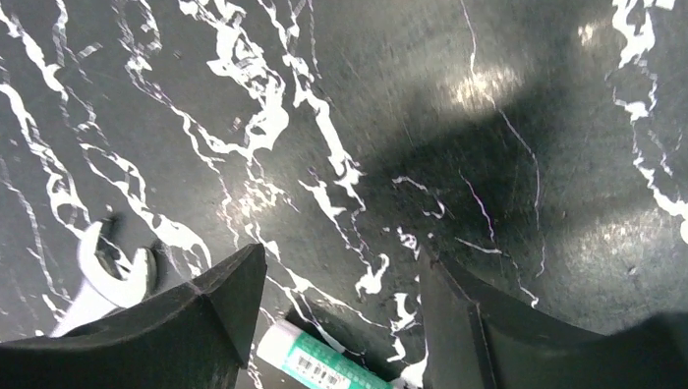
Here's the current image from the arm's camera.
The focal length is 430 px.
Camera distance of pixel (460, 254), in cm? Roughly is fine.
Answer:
Approx. 16 centimeters
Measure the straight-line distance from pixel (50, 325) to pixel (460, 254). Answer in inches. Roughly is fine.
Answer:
Approx. 11 inches
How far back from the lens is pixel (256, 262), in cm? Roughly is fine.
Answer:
Approx. 14 centimeters
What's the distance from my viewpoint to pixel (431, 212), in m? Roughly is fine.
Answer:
Approx. 0.16 meters
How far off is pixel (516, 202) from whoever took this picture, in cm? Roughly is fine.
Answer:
Approx. 15 centimeters
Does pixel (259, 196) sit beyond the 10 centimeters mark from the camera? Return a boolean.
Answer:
True
